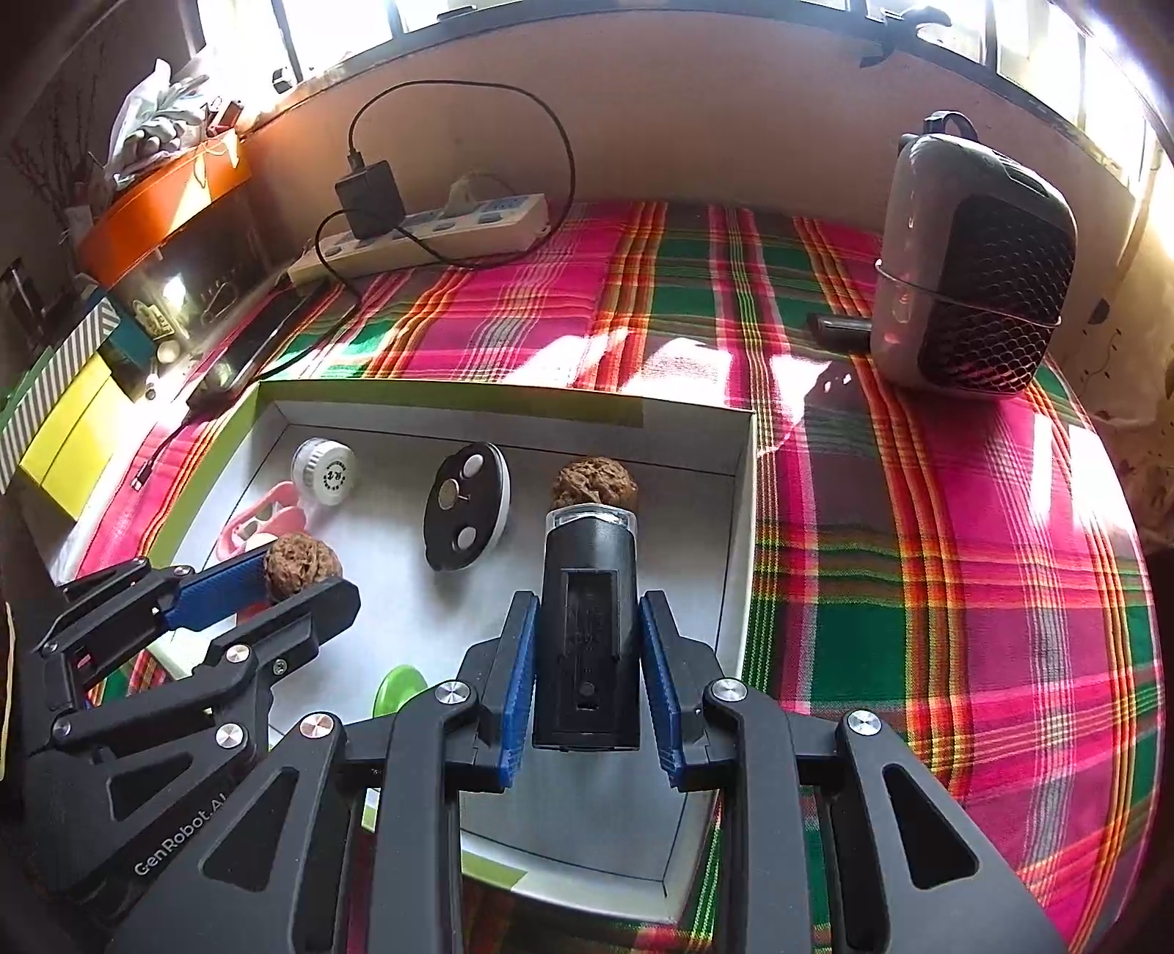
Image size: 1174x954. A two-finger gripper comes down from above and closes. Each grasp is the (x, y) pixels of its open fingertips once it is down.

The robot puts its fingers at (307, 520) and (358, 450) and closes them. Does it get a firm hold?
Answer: Yes

